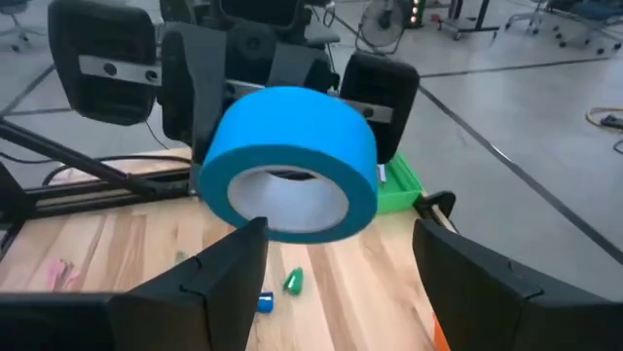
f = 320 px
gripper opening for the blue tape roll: 5.3 cm
